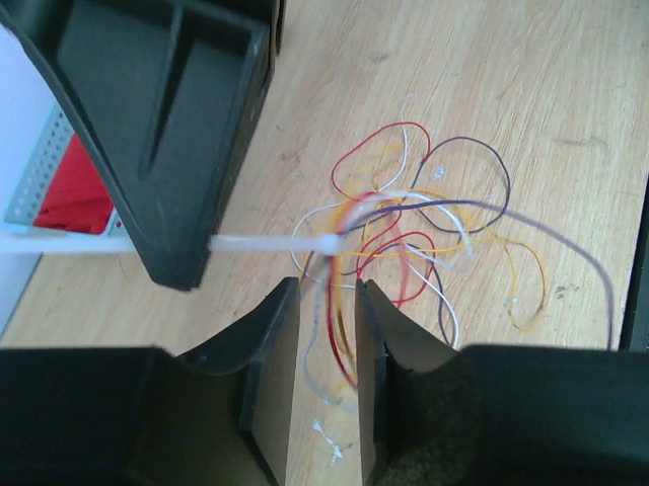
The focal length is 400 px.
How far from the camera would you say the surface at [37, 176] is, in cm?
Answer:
approx. 53.9 centimetres
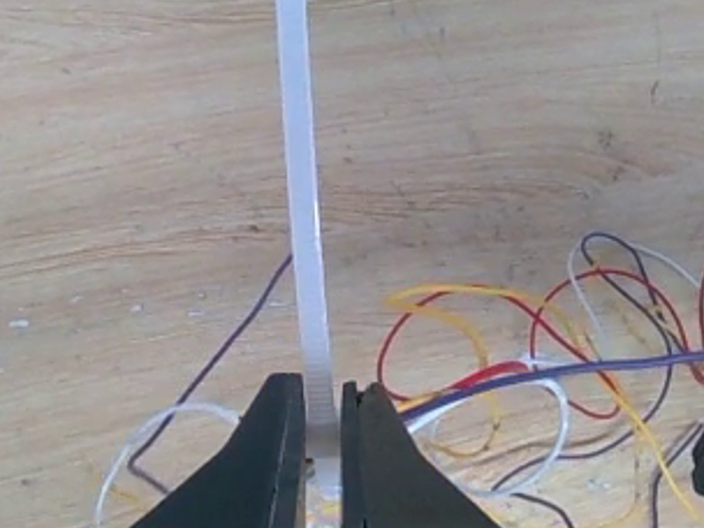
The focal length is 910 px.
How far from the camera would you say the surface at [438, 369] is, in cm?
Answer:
approx. 42.2 centimetres
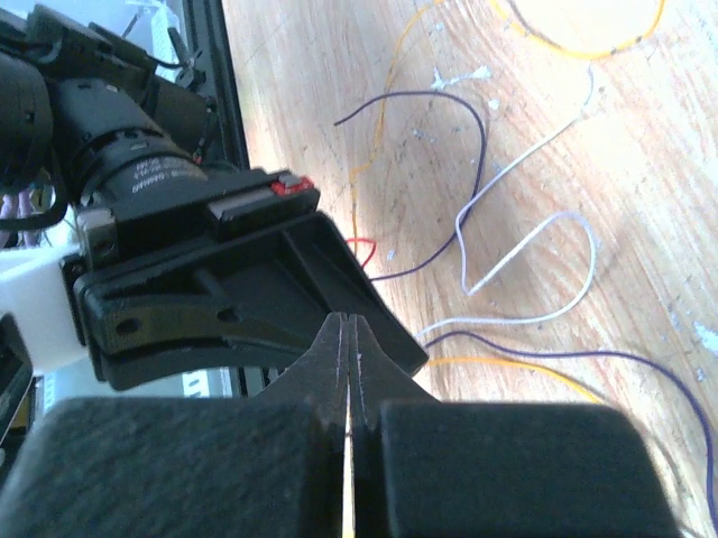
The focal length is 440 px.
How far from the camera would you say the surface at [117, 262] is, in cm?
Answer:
approx. 14.8 centimetres
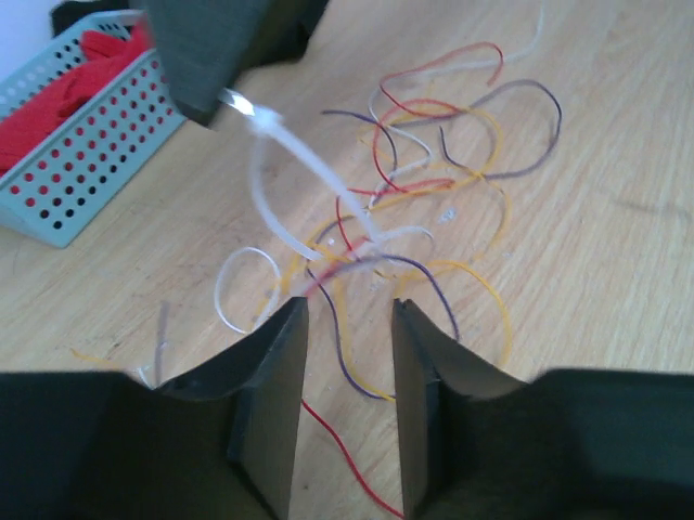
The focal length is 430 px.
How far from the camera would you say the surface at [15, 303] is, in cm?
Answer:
approx. 37.2 centimetres
